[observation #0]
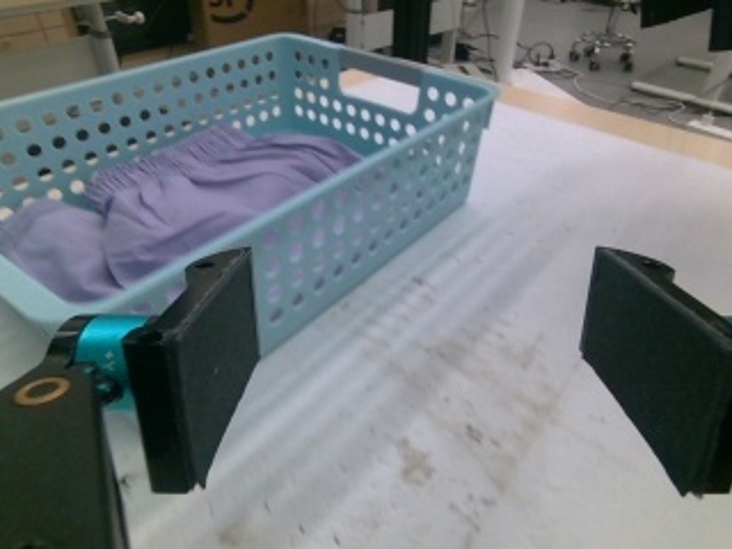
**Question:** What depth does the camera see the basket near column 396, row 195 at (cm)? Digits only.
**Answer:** 28.0

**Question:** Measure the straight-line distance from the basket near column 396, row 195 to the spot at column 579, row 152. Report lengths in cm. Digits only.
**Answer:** 25.6

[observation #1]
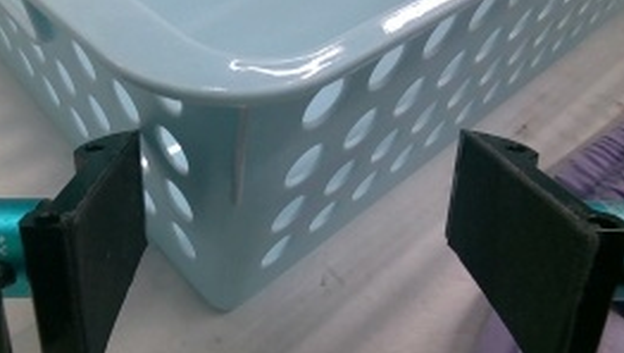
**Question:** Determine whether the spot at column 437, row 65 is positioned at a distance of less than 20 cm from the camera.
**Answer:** yes

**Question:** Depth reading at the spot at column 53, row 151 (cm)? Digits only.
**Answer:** 15.0

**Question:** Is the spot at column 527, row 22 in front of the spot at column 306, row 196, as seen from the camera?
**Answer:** no

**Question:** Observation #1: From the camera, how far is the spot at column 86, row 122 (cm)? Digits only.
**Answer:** 11.9

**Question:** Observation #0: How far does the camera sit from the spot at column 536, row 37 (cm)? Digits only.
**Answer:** 299.7

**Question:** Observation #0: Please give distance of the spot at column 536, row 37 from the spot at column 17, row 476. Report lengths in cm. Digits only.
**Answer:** 346.4

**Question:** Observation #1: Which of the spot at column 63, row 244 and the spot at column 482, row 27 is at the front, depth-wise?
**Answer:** spot at column 63, row 244

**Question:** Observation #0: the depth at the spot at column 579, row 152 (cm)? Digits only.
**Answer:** 45.0

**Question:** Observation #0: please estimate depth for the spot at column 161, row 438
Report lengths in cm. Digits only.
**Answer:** 7.3

